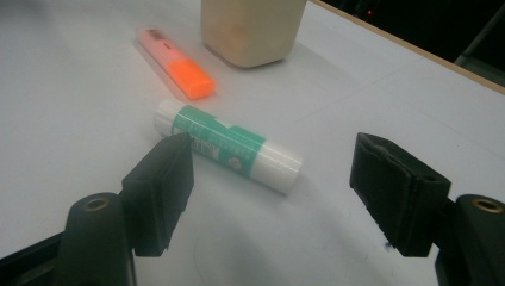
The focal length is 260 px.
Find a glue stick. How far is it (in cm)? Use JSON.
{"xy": [230, 145], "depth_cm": 15.2}
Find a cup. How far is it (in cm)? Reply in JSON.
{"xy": [253, 30], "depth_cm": 22.5}
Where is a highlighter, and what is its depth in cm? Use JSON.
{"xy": [176, 63], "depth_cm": 21.8}
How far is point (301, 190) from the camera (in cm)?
16.6
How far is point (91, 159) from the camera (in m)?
0.155
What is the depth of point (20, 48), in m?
0.222
